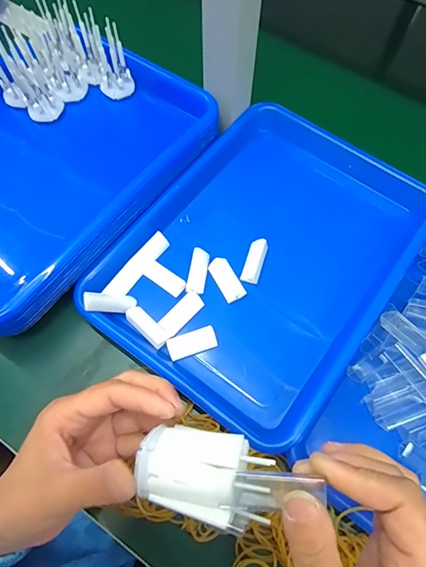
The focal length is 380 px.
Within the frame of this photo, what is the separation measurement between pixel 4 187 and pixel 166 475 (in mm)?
463

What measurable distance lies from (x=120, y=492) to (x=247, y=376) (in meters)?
0.177

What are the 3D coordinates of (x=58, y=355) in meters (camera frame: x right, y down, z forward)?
(-0.150, 0.070, 0.374)

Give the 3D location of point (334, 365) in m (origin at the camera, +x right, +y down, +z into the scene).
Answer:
(0.107, 0.072, 0.334)

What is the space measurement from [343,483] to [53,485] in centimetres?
15.4

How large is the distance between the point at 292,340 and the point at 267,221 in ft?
0.487

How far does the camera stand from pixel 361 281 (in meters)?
0.403

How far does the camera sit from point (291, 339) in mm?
372

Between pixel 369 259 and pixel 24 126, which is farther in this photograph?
pixel 24 126

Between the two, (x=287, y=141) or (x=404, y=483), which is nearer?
(x=404, y=483)

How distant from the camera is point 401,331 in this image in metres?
0.353

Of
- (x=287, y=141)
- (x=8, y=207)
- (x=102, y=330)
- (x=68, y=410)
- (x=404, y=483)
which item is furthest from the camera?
(x=8, y=207)

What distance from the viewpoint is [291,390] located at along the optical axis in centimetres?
34.7

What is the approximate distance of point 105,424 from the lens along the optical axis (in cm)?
26.1

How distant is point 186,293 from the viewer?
1.243ft

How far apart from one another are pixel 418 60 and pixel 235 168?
6.960 feet

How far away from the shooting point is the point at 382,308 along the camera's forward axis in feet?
1.162

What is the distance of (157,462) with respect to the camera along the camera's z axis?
20.0cm

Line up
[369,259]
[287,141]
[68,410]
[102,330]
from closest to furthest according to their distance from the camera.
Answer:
1. [68,410]
2. [102,330]
3. [369,259]
4. [287,141]

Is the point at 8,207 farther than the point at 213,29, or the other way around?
the point at 8,207

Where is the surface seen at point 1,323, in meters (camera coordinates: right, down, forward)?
(-0.178, 0.034, 0.327)

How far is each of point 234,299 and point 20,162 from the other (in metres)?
0.345

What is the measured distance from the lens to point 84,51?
1.527ft
